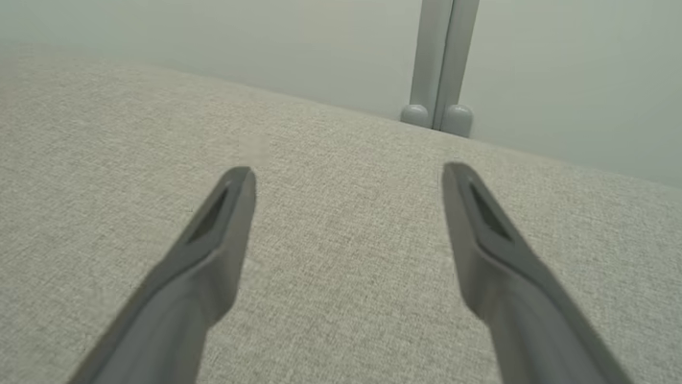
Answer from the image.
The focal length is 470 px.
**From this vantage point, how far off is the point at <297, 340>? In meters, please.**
It's about 0.185 m away.

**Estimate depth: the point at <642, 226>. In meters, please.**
I'd say 0.262 m.

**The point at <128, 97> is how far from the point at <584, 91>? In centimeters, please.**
About 50.7 cm apart.

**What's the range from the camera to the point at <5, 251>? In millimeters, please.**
213 mm or so.

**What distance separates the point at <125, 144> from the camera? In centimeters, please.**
Close to 28.7 cm.

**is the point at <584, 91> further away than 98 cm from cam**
No

